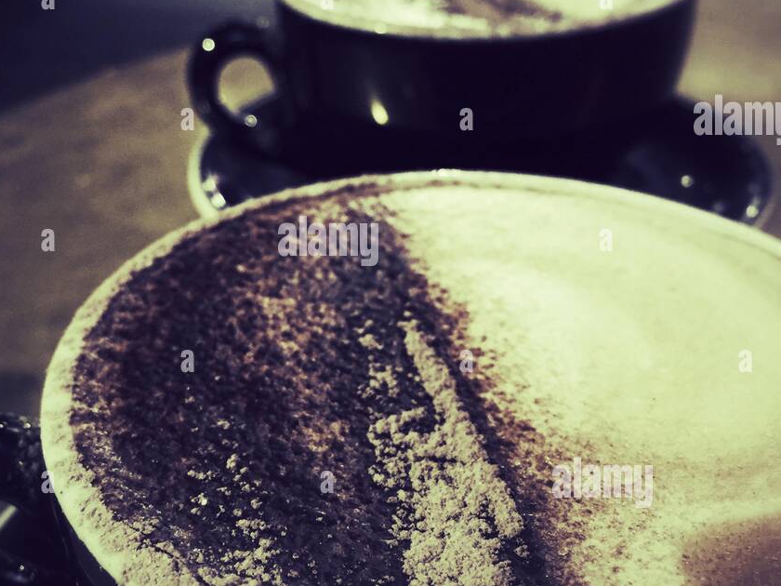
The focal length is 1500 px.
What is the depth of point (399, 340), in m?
0.29
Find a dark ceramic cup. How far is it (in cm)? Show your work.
Location: (459, 66)
Opposite edges: (196, 101), (692, 28)
Size in the image = sqrt((692 - 196)^2 + (101 - 28)^2) = 501 px
True size ≈ 12.6 cm
Distance from the camera = focal length * true size / size in the image = 1500 * 12.6 / 501 = 37.7 cm
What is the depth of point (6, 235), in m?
0.43
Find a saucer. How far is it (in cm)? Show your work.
Location: (632, 168)
Opposite edges: (193, 168), (767, 168)
Size in the image = 767 - 193 = 574 px
True size ≈ 15.8 cm
Distance from the camera = focal length * true size / size in the image = 1500 * 15.8 / 574 = 41.3 cm
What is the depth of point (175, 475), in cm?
26.2
